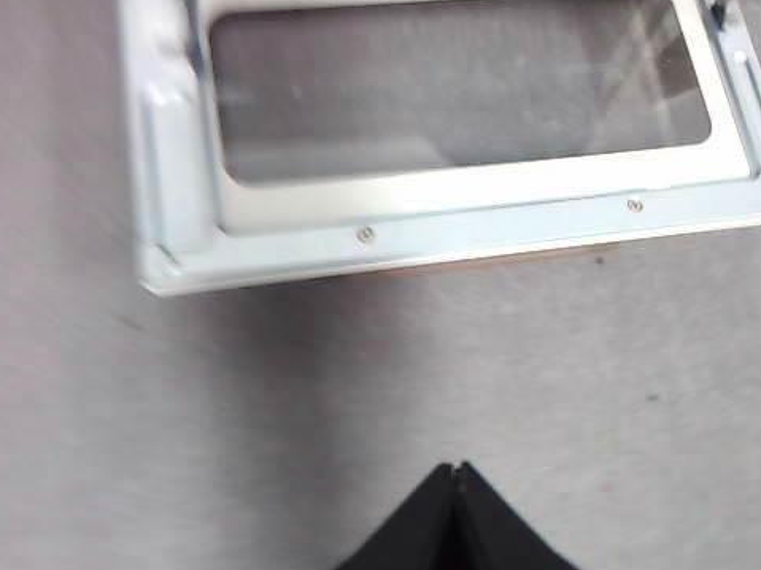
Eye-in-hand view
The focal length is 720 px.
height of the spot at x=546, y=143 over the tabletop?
Roughly 0.0 inches
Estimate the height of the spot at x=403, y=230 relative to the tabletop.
Roughly 1.7 inches
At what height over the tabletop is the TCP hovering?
Roughly 7.3 inches
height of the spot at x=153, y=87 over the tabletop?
Roughly 2.1 inches
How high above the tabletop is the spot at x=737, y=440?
Roughly 0.0 inches
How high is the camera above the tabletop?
Roughly 12.1 inches
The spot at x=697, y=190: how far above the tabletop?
Roughly 1.6 inches
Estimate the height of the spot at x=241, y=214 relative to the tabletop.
Roughly 1.7 inches
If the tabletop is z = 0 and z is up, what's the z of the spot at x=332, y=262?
Roughly 1.8 inches
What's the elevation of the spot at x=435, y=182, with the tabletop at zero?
Roughly 1.6 inches
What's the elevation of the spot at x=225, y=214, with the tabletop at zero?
Roughly 1.7 inches
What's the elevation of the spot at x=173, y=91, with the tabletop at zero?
Roughly 2.1 inches
